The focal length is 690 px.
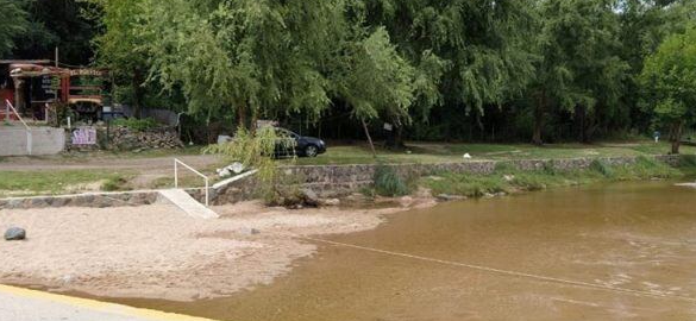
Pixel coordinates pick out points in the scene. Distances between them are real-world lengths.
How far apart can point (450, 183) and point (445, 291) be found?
14.7m

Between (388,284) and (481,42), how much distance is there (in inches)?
923

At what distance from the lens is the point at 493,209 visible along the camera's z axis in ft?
70.0

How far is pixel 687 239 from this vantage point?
52.4 feet

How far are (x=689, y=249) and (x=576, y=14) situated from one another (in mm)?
28354

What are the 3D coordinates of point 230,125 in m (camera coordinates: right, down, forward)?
(-5.66, -1.69, 33.12)

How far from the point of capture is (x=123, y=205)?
1699 centimetres

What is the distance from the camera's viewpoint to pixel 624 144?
4999 cm

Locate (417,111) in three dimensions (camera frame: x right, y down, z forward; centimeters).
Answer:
(330, -236, 3282)

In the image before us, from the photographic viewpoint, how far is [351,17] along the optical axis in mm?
28054

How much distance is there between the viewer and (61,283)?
10.2m

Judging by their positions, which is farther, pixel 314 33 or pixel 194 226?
pixel 314 33

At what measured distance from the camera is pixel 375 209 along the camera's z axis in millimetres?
20612

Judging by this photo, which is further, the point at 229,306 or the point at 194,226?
the point at 194,226

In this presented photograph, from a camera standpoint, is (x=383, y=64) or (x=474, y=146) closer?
(x=383, y=64)

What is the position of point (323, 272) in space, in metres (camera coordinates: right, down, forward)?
(-0.43, 1.92, 11.75)

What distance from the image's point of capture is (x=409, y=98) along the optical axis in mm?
25320

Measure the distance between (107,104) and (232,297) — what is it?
83.1 ft

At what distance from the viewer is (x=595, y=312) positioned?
31.2 feet

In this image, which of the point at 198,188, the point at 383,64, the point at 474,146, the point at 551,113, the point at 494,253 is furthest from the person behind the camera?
the point at 551,113

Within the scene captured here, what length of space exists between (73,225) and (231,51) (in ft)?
25.4

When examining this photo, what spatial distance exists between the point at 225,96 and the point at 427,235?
315 inches

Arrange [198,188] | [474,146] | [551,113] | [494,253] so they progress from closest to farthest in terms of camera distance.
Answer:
1. [494,253]
2. [198,188]
3. [474,146]
4. [551,113]
